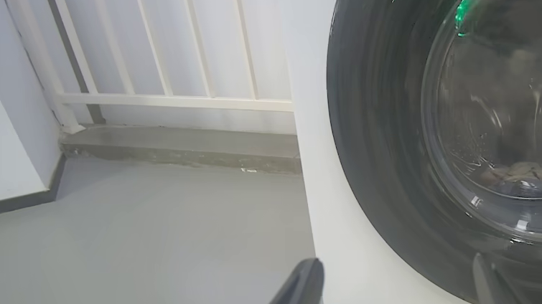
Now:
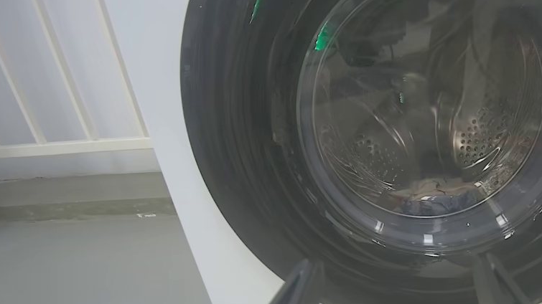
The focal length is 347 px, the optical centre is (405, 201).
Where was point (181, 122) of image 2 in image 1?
[319, 85]
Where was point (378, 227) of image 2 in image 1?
[474, 202]
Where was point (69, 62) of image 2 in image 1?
[200, 26]
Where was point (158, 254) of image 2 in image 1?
[255, 205]
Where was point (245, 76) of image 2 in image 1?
[384, 48]
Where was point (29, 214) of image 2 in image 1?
[152, 156]
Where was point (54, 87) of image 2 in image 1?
[185, 48]
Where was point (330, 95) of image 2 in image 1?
[453, 73]
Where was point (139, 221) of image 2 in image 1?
[240, 174]
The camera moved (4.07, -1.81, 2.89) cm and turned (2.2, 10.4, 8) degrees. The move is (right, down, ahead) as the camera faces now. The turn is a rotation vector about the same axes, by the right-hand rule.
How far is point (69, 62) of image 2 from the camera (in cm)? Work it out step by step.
Same point in image 1: (200, 26)
Lens distortion: too large to triangulate
Depth ≈ 96.8 cm
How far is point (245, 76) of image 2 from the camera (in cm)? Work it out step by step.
Same point in image 1: (384, 48)
Lens distortion: small
With the camera's turn undone = (384, 48) rotated by (-2.2, -10.4, -8) degrees = (300, 68)
Shift in x = 300 - 245 = 55 px
Pixels from centre = 300 - 405 = -105 px
Depth = (focal length × move right - pixels from centre × move ahead) / shift = (347 × 4.07 - (-105) × 2.89) / 55 = (1412.29 - (-303.45)) / 55 = 1715.74 / 55 = 31.2 cm
